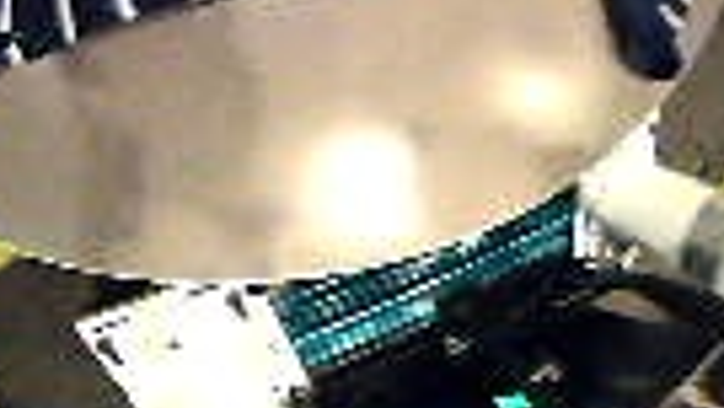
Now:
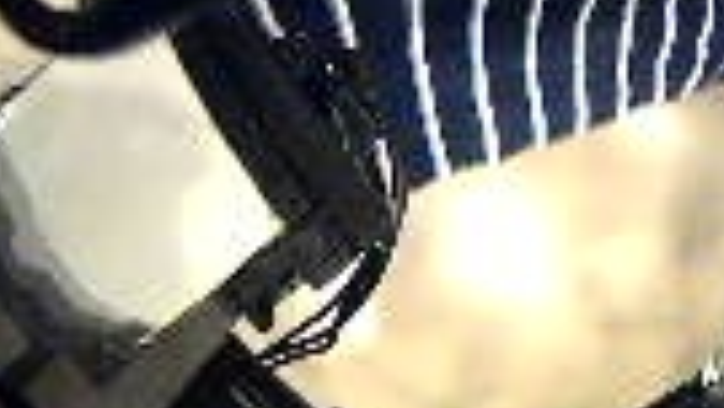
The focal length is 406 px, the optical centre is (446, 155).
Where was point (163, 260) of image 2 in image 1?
out of view
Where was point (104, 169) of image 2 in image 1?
out of view
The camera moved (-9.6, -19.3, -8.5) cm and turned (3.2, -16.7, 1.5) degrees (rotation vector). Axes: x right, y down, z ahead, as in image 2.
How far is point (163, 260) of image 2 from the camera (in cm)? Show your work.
Match in image 1: out of view, so can't triangulate
Depth by eye ~ 19.1 cm
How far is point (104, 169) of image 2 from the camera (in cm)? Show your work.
Match in image 1: out of view, so can't triangulate
Depth by eye ~ 17.0 cm
